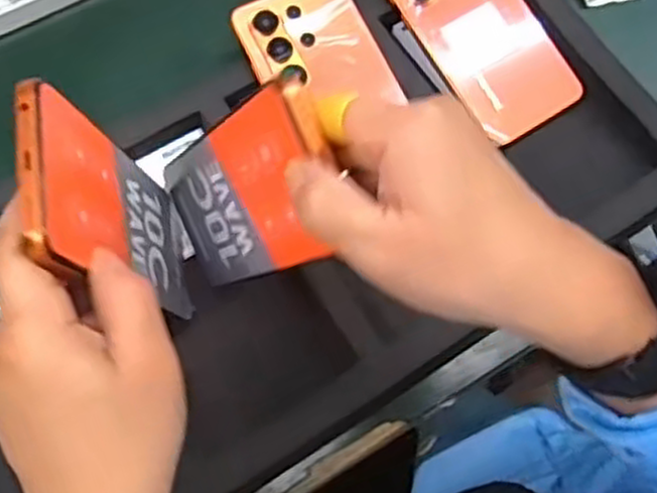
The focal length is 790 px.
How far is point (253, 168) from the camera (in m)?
0.380
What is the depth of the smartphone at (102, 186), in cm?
37.9
